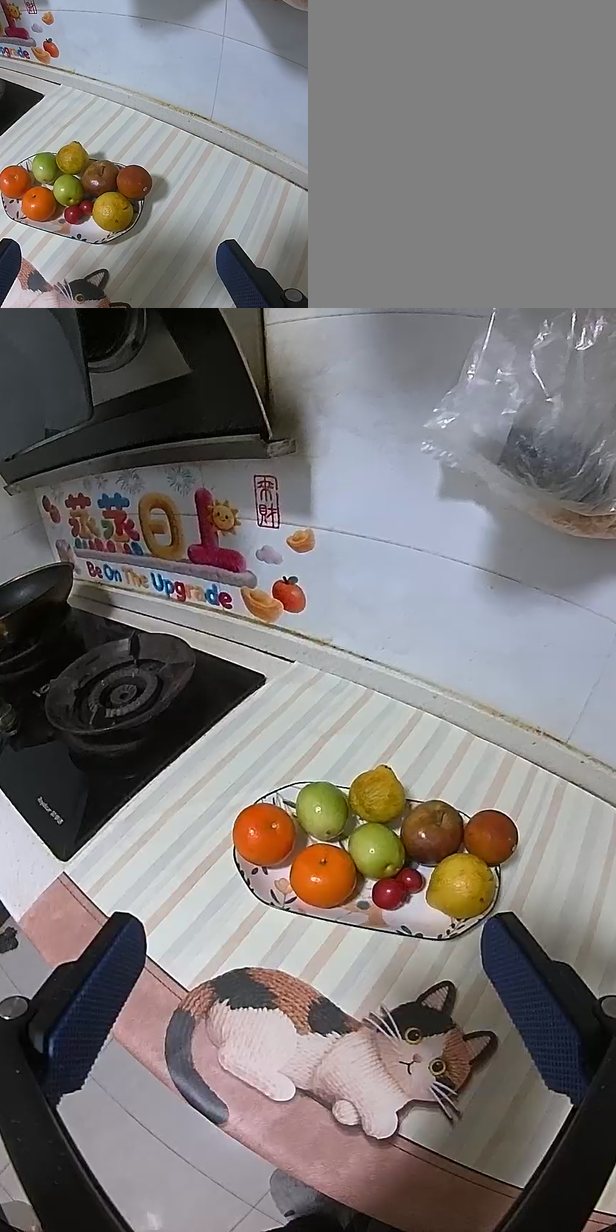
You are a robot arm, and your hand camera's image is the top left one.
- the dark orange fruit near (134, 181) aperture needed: 5.6 cm.
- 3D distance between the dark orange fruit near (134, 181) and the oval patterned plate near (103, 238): 10.3 cm.
